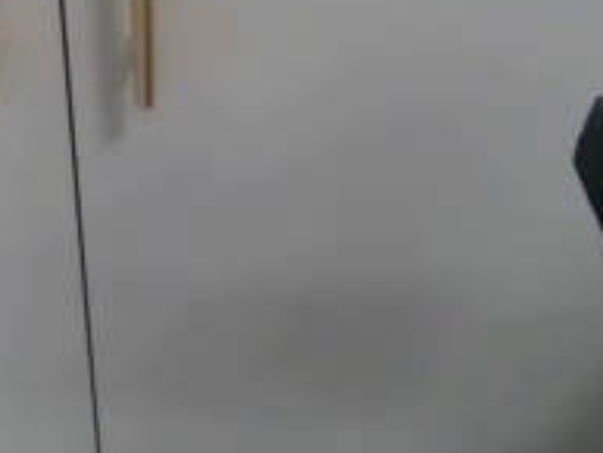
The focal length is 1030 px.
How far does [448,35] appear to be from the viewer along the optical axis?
522 mm

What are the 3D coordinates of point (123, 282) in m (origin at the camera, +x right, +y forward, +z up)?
(-0.113, 0.631, -0.035)

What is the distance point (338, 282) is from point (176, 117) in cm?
17.7

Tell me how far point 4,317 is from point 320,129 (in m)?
0.25

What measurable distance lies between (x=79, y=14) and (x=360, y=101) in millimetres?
157

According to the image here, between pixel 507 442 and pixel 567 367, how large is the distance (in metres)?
0.10

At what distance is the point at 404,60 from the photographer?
530 millimetres

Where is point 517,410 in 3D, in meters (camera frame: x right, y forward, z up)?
(0.154, 0.797, -0.136)

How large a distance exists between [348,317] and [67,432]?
9.36 inches

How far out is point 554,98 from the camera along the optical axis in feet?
1.85

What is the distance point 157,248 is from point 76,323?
92 millimetres

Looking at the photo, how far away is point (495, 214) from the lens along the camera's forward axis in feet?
2.06

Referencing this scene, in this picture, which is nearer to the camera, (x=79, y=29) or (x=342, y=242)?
(x=79, y=29)

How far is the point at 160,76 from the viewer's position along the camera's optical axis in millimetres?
513

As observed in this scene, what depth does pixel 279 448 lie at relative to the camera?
807 millimetres

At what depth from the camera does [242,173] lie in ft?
1.88

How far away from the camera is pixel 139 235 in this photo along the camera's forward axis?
0.60 m

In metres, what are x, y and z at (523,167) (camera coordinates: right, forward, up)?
(0.121, 0.600, 0.034)

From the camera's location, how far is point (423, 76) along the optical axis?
0.54 m
